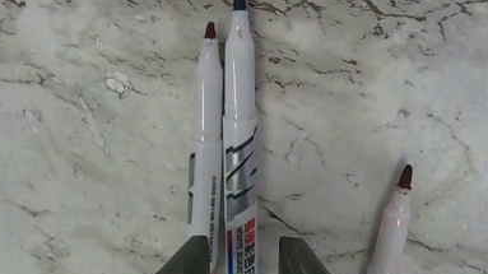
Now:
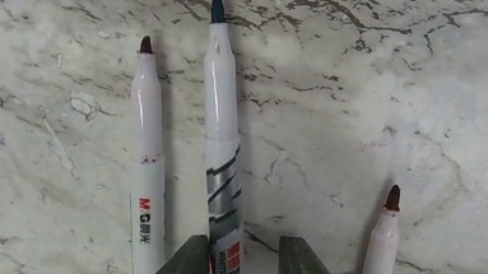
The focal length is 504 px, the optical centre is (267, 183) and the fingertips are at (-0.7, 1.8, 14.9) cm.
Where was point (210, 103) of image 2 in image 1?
[229, 85]
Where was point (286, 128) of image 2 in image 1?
[306, 109]
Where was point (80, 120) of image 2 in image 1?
[114, 98]
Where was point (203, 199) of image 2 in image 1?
[222, 176]
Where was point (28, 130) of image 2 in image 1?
[65, 108]
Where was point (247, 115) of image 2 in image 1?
[271, 96]
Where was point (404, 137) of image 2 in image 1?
[417, 119]
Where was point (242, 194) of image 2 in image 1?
[259, 173]
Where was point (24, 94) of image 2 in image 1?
[63, 73]
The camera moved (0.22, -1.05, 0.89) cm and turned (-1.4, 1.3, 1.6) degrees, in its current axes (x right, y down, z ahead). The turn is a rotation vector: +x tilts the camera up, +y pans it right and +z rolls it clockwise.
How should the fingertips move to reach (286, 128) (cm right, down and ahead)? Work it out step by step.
Match in image 1: (306, 109)
Lens distortion: small
Without the rotation = (306, 109) rotated by (1.4, -1.3, -1.6) degrees = (292, 96)
Parallax in y = 96 - 128 = -32 px
Pixels from centre = 96 - 183 = -87 px
Depth = (focal length × move down - pixels from centre × move ahead) / parallax = (504 × (-1.05) - (-87) × 0.89) / (-32) = (-529.2 - (-77.43)) / (-32) = -451.77 / (-32) = 14.1 cm
Right of the camera = (x - centre x) × depth / focal length = (286 - 267) × 14.1 / 504 = 0.5 cm
Down from the camera = (y - centre y) × depth / focal length = (128 - 183) × 14.1 / 504 = -1.5 cm
From the fingertips = (right, down, depth) - fingertips = (0.5, -1.5, 14.1) - (-0.7, 1.8, 14.9) = (1.2, -3.3, -0.8) cm
Would closing now pinch that exact spot? no
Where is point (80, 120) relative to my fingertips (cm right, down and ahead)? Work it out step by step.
Match in image 1: (114, 98)
Lens distortion: small
Without the rotation = (114, 98) rotated by (1.4, -1.3, -1.6) degrees = (98, 89)
Parallax in y = 89 - 120 = -31 px
Pixels from centre = 89 - 183 = -94 px
Depth = (focal length × move down - pixels from centre × move ahead) / parallax = (504 × (-1.05) - (-94) × 0.89) / (-31) = (-529.2 - (-83.66)) / (-31) = -445.54 / (-31) = 14.4 cm
Right of the camera = (x - centre x) × depth / focal length = (80 - 267) × 14.4 / 504 = -5.3 cm
Down from the camera = (y - centre y) × depth / focal length = (120 - 183) × 14.4 / 504 = -1.8 cm
From the fingertips = (right, down, depth) - fingertips = (-5.3, -1.8, 14.4) - (-0.7, 1.8, 14.9) = (-4.6, -3.6, -0.5) cm
Would closing now pinch that exact spot? no
